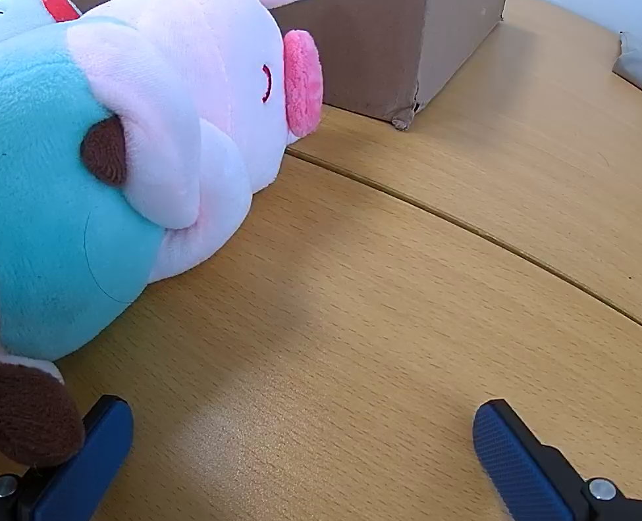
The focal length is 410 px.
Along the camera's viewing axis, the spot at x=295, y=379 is 11.4 cm out.
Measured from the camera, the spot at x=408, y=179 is 17.3 cm away.
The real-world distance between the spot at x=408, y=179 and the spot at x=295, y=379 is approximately 10.2 cm.
